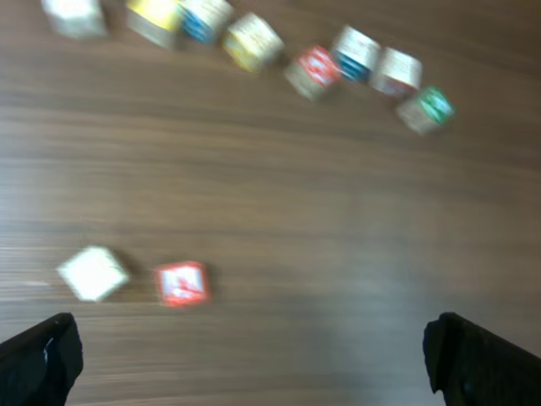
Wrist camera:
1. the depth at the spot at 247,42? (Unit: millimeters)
311 millimeters
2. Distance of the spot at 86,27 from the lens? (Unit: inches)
11.4 inches
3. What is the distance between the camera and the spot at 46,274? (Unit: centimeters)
26.8 centimeters
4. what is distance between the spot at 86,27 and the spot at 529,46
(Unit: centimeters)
49.0 centimeters
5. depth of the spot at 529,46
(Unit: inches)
17.6 inches
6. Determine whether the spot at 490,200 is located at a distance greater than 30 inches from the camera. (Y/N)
N
